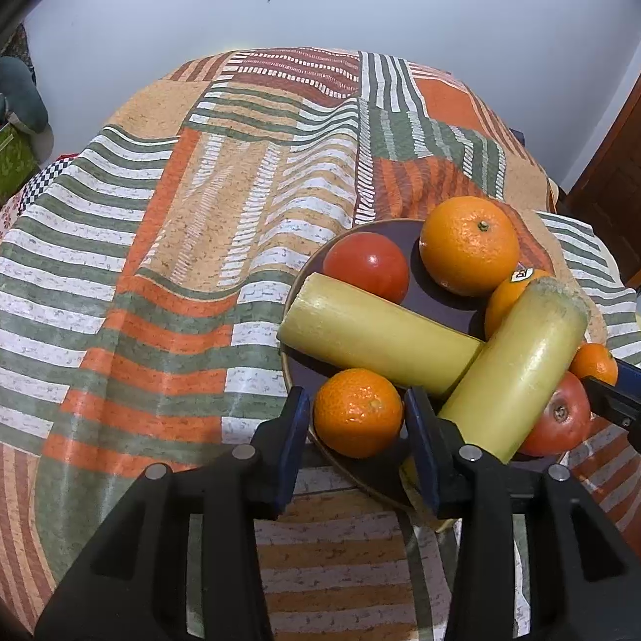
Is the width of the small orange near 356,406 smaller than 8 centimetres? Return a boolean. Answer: True
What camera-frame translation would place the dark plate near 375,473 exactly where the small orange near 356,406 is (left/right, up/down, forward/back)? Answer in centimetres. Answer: 0.8 centimetres left, then 3.6 centimetres up, then 1.6 centimetres back
